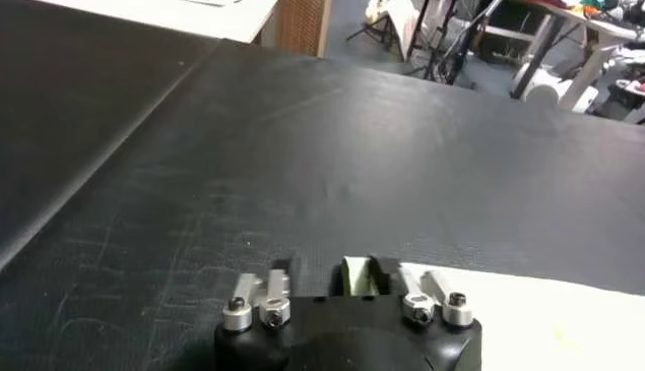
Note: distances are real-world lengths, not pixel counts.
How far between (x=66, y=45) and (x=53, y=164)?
0.786ft

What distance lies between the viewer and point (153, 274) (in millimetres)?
204

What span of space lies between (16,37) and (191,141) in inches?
11.69

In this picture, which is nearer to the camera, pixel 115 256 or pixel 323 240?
pixel 115 256

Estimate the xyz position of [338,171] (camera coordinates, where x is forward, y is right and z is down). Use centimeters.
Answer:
(31.8, 1.6, -1.3)

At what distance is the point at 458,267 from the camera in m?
0.256

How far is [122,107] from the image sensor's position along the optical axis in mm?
332

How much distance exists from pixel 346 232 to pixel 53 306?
186mm

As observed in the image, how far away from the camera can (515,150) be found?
410 millimetres

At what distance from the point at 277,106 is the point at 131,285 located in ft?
0.823

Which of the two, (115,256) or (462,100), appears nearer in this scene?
(115,256)

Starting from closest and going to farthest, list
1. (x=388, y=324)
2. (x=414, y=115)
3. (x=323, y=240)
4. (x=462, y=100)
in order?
(x=388, y=324), (x=323, y=240), (x=414, y=115), (x=462, y=100)

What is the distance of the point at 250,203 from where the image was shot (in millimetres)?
264

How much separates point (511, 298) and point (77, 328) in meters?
0.270

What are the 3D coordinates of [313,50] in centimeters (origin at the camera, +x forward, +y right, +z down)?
(96.1, -2.6, -38.9)

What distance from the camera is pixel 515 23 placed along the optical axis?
343.6 cm

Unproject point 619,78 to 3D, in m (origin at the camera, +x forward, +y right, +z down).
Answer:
(2.721, 2.447, -0.878)

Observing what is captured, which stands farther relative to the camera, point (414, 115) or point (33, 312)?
point (414, 115)

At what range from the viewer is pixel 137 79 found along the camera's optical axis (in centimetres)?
37.6

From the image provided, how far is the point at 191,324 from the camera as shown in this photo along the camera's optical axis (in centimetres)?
18.6

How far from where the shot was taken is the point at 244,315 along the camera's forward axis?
0.151 m

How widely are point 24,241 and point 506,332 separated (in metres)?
0.310

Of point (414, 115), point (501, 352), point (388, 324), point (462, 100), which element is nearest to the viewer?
point (388, 324)
